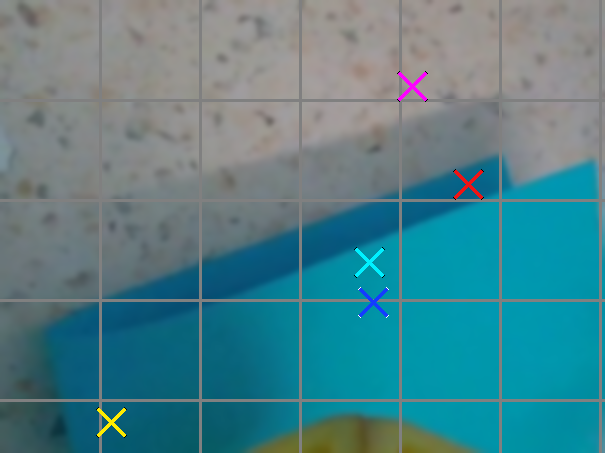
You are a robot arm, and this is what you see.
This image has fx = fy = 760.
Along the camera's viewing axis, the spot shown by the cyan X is 12.5 centimeters out.
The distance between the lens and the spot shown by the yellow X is 10.8 centimeters.
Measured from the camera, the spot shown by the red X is 14.4 centimeters away.
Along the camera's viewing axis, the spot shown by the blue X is 12.7 centimeters out.
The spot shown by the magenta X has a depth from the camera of 13.9 centimeters.
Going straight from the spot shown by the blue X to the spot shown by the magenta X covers 4.2 centimeters.
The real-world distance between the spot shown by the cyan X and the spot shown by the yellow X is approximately 4.6 centimeters.
